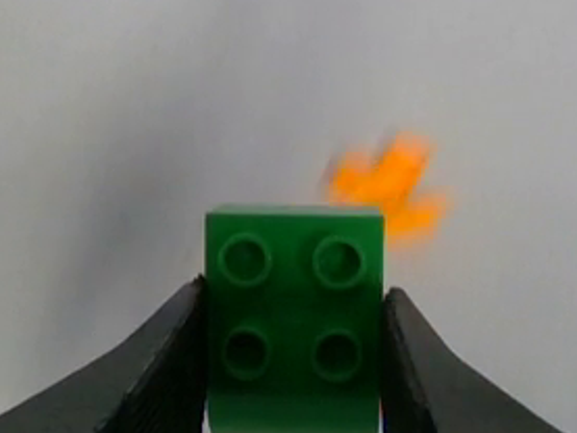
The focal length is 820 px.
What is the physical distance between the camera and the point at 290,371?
148 mm

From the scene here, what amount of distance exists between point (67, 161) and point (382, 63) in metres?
0.145

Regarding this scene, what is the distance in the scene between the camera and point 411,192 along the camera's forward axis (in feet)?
1.168

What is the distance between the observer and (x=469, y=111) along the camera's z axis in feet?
1.229

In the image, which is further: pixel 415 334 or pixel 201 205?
pixel 201 205

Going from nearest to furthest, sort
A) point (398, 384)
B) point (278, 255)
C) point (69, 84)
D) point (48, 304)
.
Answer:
point (398, 384), point (278, 255), point (48, 304), point (69, 84)

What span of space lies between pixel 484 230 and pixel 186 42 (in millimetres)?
154

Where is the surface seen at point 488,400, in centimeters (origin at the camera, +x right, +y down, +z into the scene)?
(2.3, 2.1, 9.2)

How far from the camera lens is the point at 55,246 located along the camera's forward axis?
31.0 cm

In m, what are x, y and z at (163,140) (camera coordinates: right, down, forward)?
(-0.050, -0.031, 0.331)

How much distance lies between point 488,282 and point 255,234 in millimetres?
233

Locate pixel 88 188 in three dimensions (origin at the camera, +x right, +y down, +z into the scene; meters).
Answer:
(-0.077, -0.011, 0.318)

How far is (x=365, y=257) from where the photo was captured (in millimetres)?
145

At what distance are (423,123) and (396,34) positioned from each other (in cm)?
4.4

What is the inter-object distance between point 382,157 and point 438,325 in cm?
7.7

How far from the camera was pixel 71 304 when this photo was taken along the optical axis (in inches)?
12.08

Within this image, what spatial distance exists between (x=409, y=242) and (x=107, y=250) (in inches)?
4.98

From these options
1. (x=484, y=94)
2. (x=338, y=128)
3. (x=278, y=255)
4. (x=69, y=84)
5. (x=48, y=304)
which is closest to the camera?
(x=278, y=255)

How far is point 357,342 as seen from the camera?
14.5 cm

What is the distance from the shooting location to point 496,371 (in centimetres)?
34.8

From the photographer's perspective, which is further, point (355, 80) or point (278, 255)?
point (355, 80)

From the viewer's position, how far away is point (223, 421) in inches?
5.98

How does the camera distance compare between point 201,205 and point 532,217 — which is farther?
point 532,217
